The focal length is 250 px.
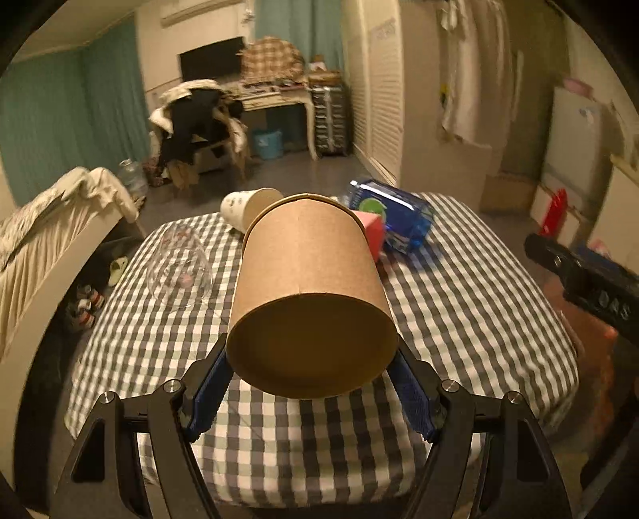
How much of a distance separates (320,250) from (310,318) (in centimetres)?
3.3

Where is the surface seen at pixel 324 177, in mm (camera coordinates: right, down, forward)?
(104, -721, 1763)

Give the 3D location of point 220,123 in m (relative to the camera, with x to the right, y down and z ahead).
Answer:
(-0.627, -1.035, 1.400)

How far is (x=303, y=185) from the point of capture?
1.661 m

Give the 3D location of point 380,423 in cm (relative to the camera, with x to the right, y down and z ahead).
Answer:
(5.0, 10.7, 14.6)

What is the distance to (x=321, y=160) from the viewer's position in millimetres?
2072

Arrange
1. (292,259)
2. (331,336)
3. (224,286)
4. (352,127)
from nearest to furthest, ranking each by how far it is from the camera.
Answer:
1. (292,259)
2. (331,336)
3. (224,286)
4. (352,127)

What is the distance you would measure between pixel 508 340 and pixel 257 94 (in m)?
2.296

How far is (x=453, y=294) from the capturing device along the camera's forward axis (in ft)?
0.746

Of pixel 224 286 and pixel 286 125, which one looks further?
pixel 286 125

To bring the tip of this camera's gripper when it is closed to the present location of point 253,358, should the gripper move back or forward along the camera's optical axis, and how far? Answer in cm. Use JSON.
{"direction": "back", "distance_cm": 2.8}

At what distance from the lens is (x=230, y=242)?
12.67 inches

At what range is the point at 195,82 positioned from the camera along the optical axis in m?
1.103

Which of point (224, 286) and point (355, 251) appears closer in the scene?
point (355, 251)

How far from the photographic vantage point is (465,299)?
22.0cm

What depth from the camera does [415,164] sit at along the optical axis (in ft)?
3.565

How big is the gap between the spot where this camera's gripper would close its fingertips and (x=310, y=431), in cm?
7.8

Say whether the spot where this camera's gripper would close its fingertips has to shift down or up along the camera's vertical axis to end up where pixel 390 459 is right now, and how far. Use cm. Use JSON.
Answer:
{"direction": "down", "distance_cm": 9.1}

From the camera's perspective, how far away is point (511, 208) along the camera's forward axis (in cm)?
126.4

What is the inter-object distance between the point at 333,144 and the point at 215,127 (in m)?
1.080

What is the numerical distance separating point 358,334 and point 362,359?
12mm

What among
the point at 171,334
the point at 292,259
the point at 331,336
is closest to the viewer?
the point at 292,259

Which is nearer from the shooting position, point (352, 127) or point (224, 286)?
point (224, 286)

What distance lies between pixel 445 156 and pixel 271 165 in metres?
1.522

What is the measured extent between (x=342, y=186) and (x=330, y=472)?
1.670 meters

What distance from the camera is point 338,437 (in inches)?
5.57

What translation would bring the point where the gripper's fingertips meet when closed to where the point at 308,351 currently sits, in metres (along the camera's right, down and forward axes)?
(0.000, 0.002, -0.020)
